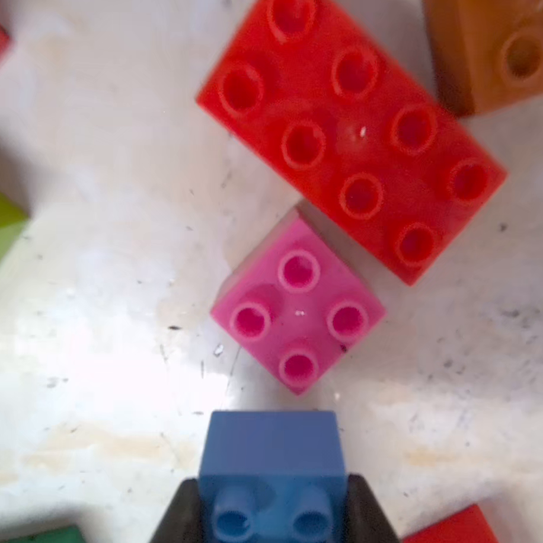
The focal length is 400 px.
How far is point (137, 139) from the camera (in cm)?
10.4
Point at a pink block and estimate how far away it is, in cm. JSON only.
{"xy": [296, 311], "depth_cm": 9.6}
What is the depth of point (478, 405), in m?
0.126
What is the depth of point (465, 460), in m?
0.132
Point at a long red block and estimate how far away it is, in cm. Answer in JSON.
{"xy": [349, 121], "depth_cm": 8.3}
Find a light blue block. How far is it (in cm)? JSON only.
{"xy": [272, 453], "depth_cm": 8.8}
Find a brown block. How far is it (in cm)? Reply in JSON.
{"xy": [527, 18], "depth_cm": 7.8}
